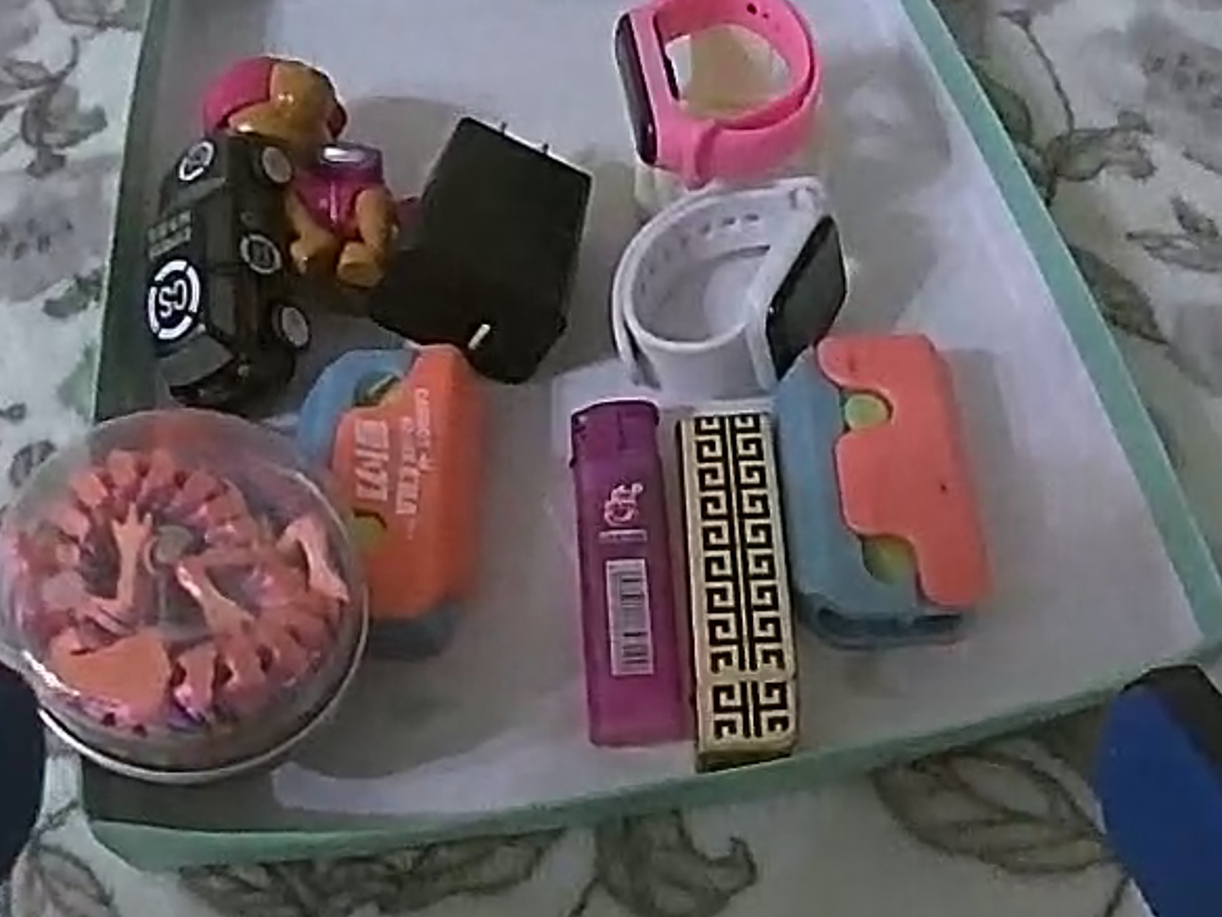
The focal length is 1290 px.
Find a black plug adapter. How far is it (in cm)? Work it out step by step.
Position in the image: (488, 248)
Opposite edges: (411, 214), (572, 290)
Apparent size = sqrt((572 - 411)**2 + (290 - 214)**2) = 178 px
True size ~ 4.1 cm
Depth = focal length * true size / apparent size = 1290 * 4.1 / 178 = 29.7 cm
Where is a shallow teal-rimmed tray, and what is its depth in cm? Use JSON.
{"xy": [1043, 264], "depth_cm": 30.2}
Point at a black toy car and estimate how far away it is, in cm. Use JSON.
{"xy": [220, 275], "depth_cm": 28.9}
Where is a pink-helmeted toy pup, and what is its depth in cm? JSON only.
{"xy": [310, 160], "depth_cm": 32.7}
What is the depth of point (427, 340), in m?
0.303
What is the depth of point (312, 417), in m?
0.283
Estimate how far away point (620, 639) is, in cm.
25.3
